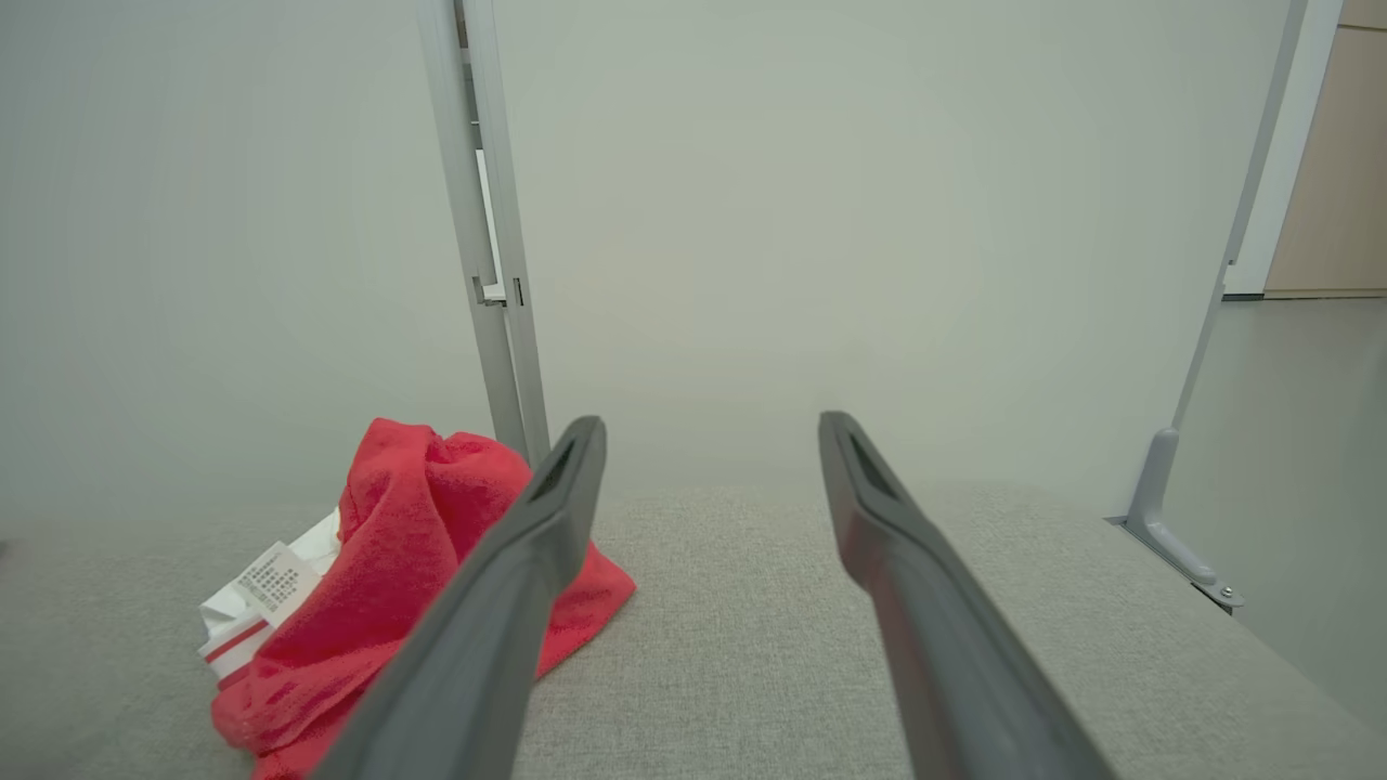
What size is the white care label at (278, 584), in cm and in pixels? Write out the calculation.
True size ≈ 2.8 cm
Edges: (255, 560), (299, 606)
Size in the image = √((299 - 255)² + (606 - 560)²) = 64 px
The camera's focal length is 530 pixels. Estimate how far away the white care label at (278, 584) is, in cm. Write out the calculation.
Distance from the camera = focal length × true size / size in the image = 530 × 2.8 / 64 = 23.2 cm
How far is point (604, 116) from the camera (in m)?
0.603
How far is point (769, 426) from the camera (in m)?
0.749
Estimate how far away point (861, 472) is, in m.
0.092
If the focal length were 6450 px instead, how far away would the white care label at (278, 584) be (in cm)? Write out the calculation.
Distance from the camera = focal length × true size / size in the image = 6450 × 2.8 / 64 = 282.2 cm
